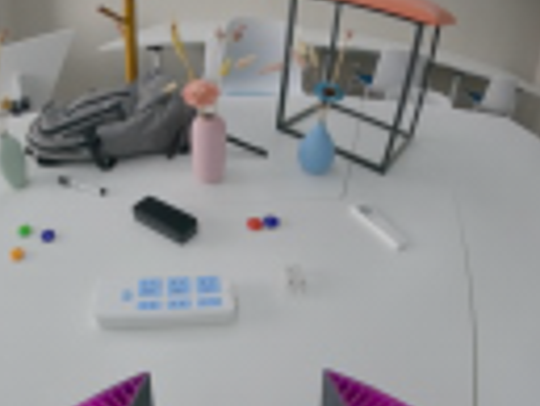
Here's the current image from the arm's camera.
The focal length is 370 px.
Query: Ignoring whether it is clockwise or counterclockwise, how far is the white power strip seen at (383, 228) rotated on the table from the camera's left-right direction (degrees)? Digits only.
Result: 58
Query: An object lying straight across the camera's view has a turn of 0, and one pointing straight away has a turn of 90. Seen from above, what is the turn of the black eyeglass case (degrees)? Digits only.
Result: 28
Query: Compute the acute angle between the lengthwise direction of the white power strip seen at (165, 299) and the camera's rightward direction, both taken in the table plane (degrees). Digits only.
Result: 10
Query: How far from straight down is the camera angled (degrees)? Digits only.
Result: 54
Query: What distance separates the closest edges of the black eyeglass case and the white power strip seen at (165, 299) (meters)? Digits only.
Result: 0.110
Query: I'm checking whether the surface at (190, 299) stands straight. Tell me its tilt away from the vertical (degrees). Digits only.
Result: 89
